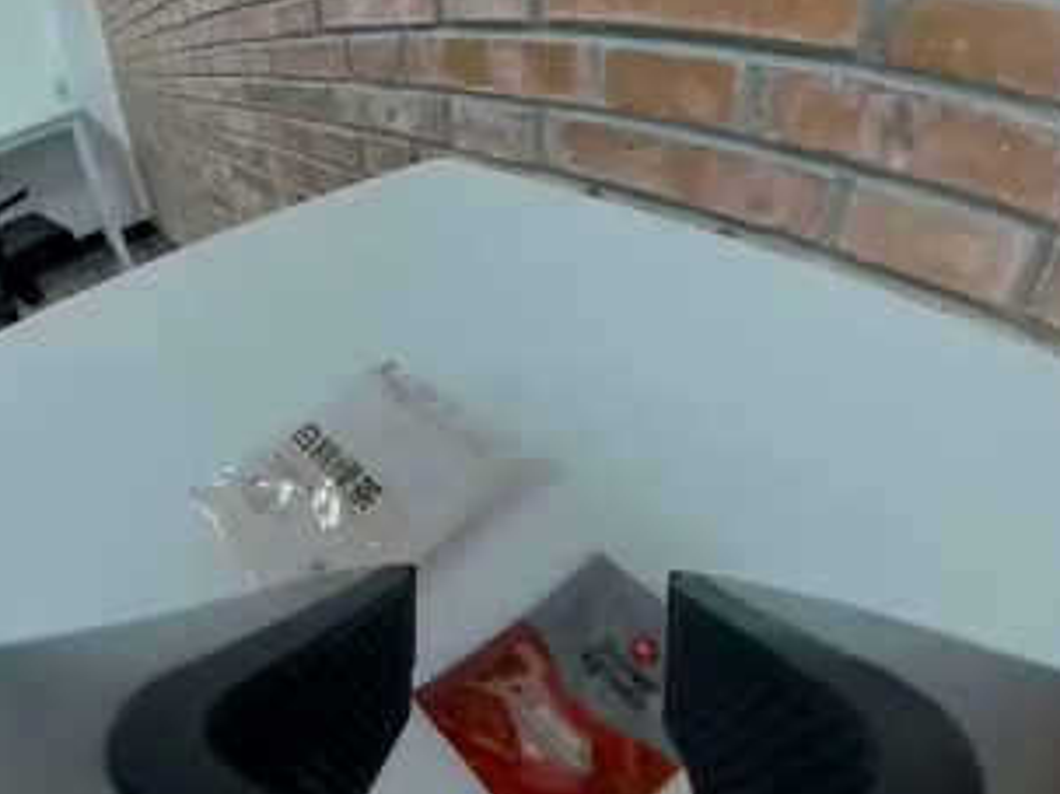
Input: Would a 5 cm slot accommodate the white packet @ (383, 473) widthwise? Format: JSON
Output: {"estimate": false}
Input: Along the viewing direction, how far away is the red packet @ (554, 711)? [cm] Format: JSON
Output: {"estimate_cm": 12.2}
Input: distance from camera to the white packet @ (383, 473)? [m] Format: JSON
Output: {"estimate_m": 0.180}
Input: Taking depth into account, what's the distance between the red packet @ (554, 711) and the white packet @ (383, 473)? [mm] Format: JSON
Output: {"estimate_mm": 97}
